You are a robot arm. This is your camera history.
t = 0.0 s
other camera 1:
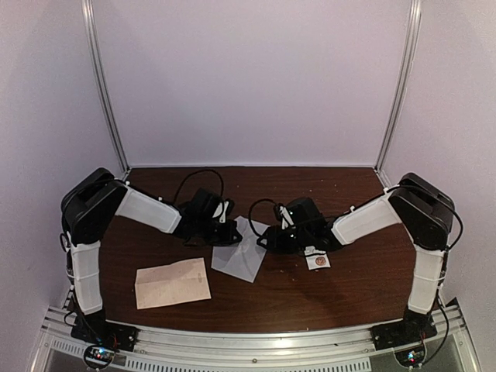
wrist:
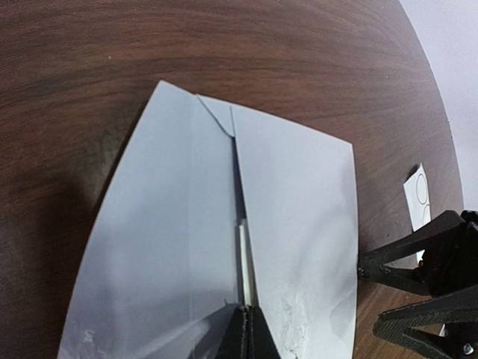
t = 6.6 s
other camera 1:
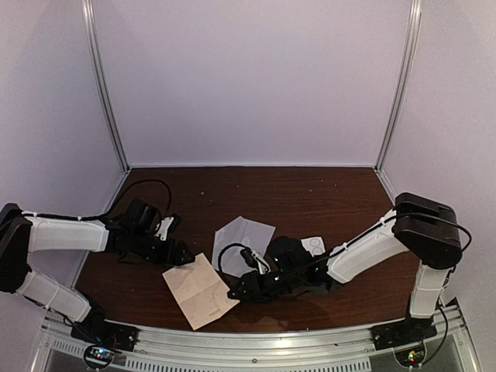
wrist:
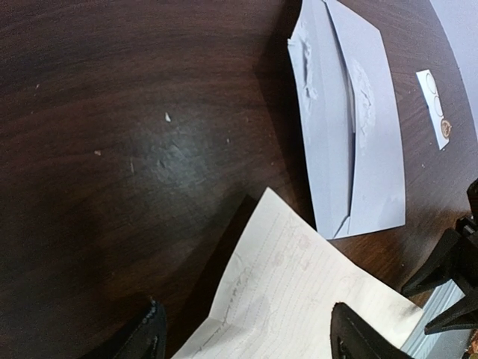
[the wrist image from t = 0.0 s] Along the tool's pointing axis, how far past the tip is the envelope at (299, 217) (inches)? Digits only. 1.5
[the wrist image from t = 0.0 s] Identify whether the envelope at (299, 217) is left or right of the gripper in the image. right
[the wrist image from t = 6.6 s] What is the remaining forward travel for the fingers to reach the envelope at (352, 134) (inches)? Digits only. 4.6
